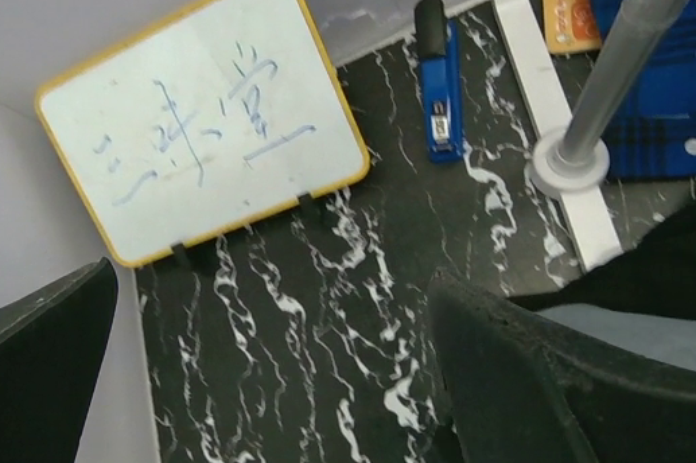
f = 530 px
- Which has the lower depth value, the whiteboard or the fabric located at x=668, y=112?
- Measured from the camera, the closer of the whiteboard and the fabric located at x=668, y=112 is the fabric.
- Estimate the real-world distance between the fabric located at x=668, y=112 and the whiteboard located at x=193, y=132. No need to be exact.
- The vector from the fabric located at x=668, y=112 to the whiteboard located at x=193, y=132 has a length of 0.41 m.
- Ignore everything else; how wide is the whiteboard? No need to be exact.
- From the image, the width of the whiteboard is estimated at 0.21 m.
